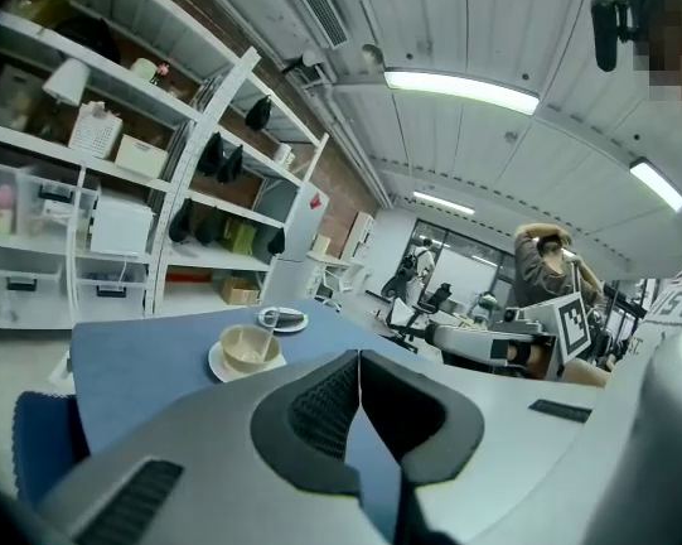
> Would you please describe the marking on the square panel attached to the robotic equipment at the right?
A black-and-white square marker pattern
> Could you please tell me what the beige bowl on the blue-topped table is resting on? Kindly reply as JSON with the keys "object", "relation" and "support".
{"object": "beige bowl", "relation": "on", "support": "white plate"}
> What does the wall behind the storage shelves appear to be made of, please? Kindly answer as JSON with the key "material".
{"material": "brick"}
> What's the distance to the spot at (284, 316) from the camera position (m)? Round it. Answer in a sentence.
The spot at (284, 316) lies at roughly 0.5 m from the camera.
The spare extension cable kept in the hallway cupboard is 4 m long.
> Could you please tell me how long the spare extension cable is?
The spare extension cable is 4 m long.
